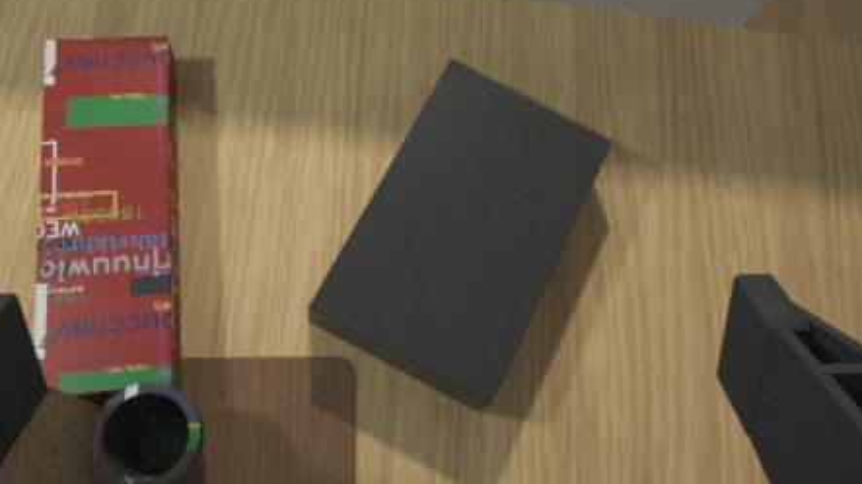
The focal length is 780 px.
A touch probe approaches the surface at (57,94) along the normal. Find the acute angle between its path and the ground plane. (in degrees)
90
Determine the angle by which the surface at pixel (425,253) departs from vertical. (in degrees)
90
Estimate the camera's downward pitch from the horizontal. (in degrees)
71
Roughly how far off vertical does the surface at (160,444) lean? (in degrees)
90
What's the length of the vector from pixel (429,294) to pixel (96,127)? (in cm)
21.4
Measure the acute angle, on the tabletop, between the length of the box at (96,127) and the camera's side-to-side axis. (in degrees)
83
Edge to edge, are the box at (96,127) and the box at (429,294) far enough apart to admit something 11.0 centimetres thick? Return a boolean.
False
